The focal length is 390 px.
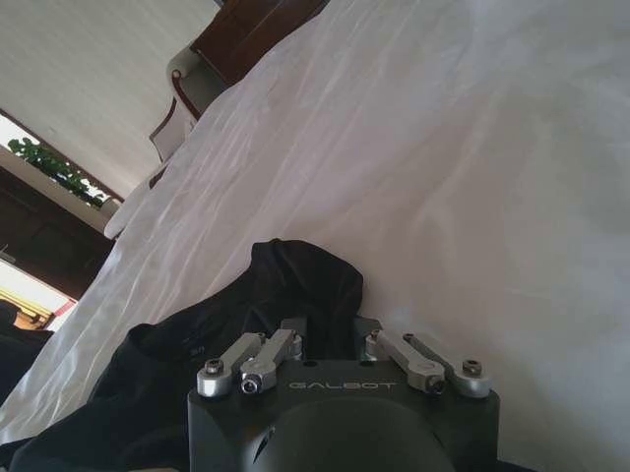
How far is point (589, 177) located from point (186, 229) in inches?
20.16

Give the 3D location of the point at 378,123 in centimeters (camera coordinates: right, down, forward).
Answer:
(6.5, -11.1, 36.9)

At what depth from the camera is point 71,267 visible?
430.1 centimetres

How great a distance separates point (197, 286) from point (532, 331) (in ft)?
1.07

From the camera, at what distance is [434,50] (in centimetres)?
38.6

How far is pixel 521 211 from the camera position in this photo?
204mm

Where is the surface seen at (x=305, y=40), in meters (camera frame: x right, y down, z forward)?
(-0.013, -0.495, 0.956)

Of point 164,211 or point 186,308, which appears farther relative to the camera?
point 164,211

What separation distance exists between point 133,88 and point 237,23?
1359 mm

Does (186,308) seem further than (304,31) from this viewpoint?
No

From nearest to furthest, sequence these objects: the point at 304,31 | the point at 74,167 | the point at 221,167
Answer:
the point at 221,167 → the point at 304,31 → the point at 74,167

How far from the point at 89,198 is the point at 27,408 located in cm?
495.4

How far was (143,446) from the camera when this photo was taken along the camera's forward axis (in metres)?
0.27

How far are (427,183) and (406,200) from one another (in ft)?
0.06

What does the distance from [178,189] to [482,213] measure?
0.77m

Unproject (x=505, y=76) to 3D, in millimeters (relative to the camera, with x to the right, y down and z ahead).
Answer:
(146, -123, 288)

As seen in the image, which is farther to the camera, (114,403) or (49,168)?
(49,168)

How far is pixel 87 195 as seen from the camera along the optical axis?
4.78 metres

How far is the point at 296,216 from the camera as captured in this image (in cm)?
36.1

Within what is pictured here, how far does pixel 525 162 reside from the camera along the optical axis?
0.735 feet

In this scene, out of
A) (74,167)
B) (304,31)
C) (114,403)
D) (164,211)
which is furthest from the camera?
(74,167)

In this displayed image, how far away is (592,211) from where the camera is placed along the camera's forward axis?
178 mm

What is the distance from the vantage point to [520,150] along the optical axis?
0.23 m
